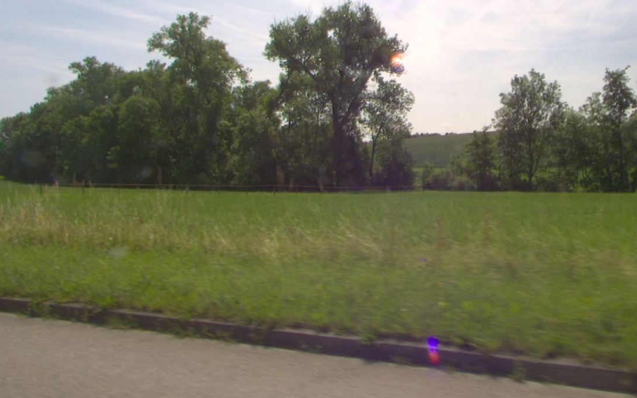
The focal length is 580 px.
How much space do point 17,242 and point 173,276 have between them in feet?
16.0

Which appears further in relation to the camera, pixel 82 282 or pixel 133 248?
pixel 133 248

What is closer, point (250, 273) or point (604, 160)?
point (250, 273)

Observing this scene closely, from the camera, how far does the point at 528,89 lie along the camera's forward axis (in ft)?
243

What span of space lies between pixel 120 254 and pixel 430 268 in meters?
4.40

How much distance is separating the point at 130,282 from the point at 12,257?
2329 mm

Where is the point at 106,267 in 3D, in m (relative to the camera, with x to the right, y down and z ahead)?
(-2.56, 0.79, 7.66)

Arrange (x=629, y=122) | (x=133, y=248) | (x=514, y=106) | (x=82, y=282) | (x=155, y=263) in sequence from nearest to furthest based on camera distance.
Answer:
(x=82, y=282), (x=155, y=263), (x=133, y=248), (x=629, y=122), (x=514, y=106)

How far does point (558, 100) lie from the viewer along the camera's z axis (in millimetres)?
74478

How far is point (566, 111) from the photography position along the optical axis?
230 ft

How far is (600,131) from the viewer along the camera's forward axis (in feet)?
233

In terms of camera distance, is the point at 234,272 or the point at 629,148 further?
the point at 629,148

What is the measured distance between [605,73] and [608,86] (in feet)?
6.91

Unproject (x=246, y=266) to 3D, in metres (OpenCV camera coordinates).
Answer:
(-0.86, 0.80, 7.44)

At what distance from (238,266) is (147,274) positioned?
1103 mm

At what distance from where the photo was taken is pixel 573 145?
70.6 meters

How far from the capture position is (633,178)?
67.4 metres

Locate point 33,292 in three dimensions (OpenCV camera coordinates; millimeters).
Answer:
(-3091, 974, 7008)

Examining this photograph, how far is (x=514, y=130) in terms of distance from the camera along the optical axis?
248 ft

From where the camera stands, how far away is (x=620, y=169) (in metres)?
67.4

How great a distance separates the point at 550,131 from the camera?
72.8m

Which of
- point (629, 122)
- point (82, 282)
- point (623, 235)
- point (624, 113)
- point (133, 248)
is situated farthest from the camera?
point (624, 113)

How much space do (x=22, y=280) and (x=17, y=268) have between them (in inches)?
25.3
